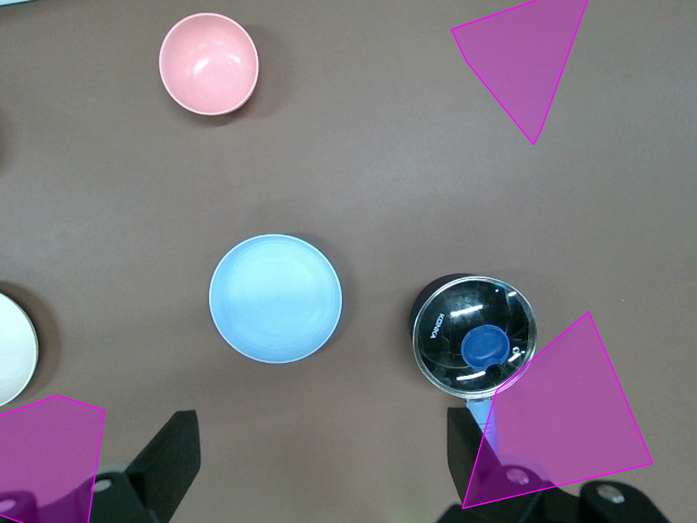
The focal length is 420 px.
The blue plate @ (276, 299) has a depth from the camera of 65.5cm.
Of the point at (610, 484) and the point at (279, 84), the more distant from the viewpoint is the point at (279, 84).
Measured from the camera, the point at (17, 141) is 63.5cm away.
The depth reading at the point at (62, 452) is 68.8cm.
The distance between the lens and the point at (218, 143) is 63.4cm.
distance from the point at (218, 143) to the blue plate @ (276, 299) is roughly 25.2cm
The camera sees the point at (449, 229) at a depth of 64.6cm.
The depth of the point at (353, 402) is 67.7cm.
